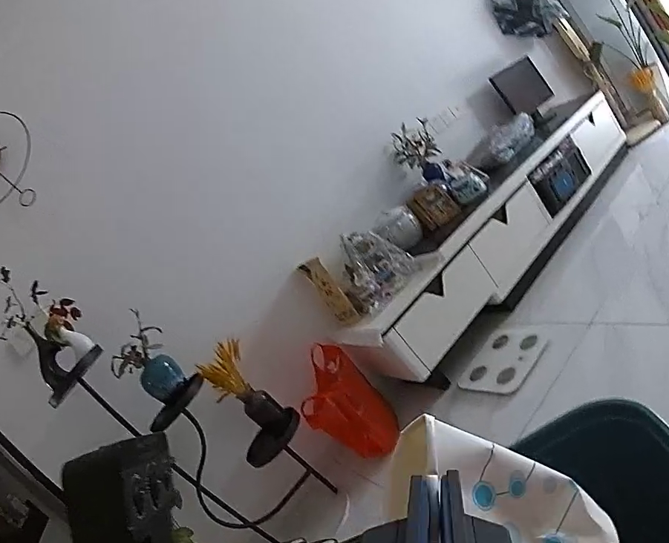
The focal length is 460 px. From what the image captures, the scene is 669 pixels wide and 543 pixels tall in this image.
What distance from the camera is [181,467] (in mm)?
1452

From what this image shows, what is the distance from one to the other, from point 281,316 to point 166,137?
855 mm

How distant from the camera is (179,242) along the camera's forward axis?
5.373 feet

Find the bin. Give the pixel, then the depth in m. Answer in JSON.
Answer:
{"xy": [619, 458], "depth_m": 0.228}

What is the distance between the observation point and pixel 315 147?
6.164ft

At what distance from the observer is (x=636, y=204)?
1.751 metres

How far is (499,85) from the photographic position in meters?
2.249

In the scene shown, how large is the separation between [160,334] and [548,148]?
181.6 centimetres

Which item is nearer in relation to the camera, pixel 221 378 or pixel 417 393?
pixel 221 378

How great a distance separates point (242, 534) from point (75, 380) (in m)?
0.857

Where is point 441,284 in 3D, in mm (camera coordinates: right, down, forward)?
(387, 44, 1629)

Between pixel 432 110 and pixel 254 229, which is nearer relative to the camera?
pixel 254 229

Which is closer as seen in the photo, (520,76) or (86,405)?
(86,405)

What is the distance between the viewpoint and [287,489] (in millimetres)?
1610

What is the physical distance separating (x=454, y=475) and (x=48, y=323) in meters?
1.458

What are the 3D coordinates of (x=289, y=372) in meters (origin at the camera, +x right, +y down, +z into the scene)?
(-0.177, 0.379, 1.704)

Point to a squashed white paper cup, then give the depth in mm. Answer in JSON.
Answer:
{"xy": [530, 517], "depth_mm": 123}

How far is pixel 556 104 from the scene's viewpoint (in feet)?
8.085

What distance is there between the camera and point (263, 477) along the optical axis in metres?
1.593
